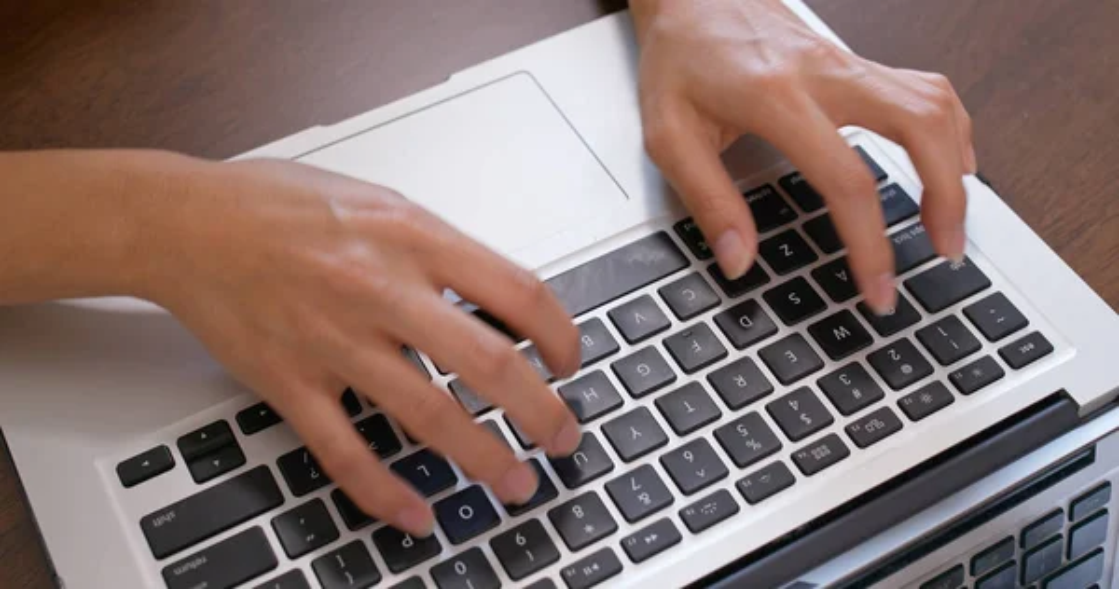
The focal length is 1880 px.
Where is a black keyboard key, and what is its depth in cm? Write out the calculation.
Pixel: (209, 511)
Opposite edges: (148, 539), (275, 483)
Apparent size = sqrt((275 - 148)^2 + (539 - 483)^2) = 139 px
Actual size ≈ 4.4 cm
Depth = focal length * actual size / apparent size = 1880 * 4.4 / 139 = 59.5 cm
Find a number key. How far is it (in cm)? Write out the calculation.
Pixel: (524, 548)
Opposite edges: (495, 552), (554, 545)
Apparent size = sqrt((554 - 495)^2 + (552 - 545)^2) = 59 px
Actual size ≈ 1.9 cm
Depth = focal length * actual size / apparent size = 1880 * 1.9 / 59 = 60.5 cm
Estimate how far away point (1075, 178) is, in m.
0.72
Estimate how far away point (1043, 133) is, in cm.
72.9
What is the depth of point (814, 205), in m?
0.68
